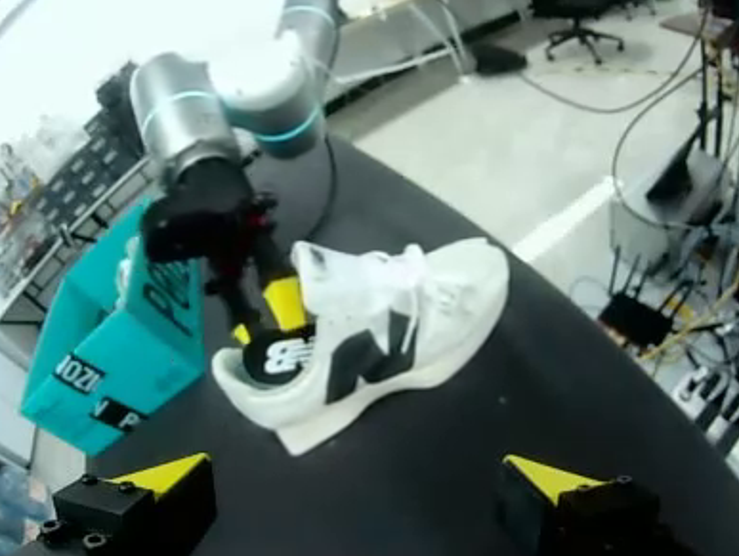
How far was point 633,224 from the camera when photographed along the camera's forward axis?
0.902m

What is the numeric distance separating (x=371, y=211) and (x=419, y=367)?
12.16 inches

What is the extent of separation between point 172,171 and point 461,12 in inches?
150.67

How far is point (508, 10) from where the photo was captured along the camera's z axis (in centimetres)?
326.0

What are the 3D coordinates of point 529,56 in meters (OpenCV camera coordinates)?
(1.259, -1.760, 2.653)

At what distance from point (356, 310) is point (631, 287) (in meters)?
1.007

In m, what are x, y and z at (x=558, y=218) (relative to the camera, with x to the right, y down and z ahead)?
(0.753, -0.246, 1.477)

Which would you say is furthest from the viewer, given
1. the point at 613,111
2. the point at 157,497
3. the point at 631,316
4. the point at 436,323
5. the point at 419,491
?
the point at 613,111

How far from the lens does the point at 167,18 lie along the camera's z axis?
7.353 ft

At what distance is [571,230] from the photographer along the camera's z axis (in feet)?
4.615

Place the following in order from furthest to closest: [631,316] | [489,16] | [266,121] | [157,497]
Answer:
[489,16]
[631,316]
[266,121]
[157,497]

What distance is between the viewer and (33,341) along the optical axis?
2.664 metres

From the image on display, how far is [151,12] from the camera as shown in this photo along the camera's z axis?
7.099 ft

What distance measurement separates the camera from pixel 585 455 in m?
0.259

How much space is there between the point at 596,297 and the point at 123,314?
45.01 inches

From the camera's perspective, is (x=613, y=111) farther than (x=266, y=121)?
Yes

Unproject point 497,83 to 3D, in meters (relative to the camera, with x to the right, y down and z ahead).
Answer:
(0.904, -1.389, 2.522)

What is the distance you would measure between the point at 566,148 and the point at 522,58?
1.196 m

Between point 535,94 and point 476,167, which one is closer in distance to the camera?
point 476,167

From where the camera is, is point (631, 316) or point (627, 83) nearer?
point (631, 316)

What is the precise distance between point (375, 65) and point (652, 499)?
143.59 inches

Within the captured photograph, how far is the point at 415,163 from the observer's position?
7.235 feet

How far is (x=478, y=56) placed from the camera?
2634mm
